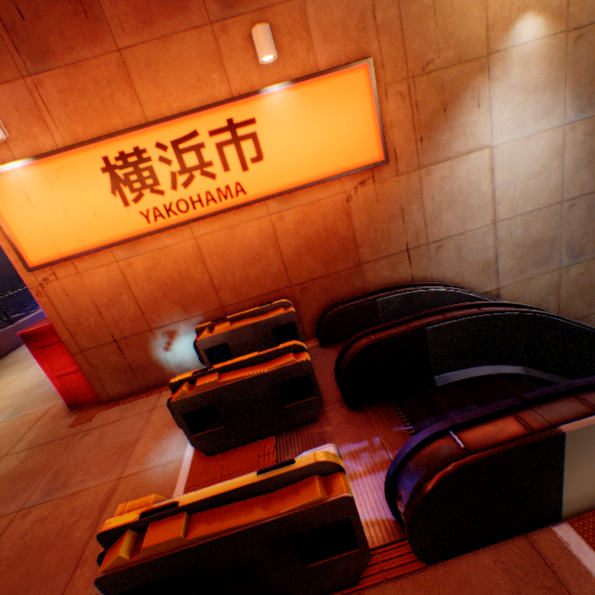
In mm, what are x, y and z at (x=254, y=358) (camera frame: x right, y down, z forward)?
(-598, 842, 4113)

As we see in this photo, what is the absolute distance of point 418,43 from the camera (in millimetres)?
5078

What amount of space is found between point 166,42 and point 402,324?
5674mm

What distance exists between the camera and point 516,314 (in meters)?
4.16

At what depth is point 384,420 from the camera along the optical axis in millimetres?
3973

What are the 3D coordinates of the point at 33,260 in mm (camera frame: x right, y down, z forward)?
(-4675, -649, 5258)

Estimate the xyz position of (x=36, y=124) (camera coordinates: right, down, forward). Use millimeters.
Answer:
(-4201, -2793, 4793)

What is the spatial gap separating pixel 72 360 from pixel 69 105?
15.8 feet

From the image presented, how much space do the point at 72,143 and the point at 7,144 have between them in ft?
3.19

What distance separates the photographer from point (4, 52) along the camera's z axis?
446cm

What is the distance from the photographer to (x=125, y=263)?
222 inches

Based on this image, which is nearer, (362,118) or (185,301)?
(362,118)

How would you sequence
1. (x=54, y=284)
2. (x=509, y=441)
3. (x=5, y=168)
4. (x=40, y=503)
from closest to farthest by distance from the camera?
(x=509, y=441)
(x=40, y=503)
(x=5, y=168)
(x=54, y=284)

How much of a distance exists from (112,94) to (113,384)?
548 cm

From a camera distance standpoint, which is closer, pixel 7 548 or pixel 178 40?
pixel 7 548

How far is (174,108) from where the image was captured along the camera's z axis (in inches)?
195

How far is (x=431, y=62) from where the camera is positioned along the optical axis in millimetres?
5195

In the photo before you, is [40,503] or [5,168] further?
[5,168]

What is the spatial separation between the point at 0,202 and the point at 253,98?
4510mm

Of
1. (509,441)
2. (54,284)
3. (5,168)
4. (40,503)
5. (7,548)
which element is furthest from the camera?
(54,284)

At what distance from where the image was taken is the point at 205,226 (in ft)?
18.4

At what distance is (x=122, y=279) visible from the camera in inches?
226

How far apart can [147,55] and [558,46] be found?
23.4 feet
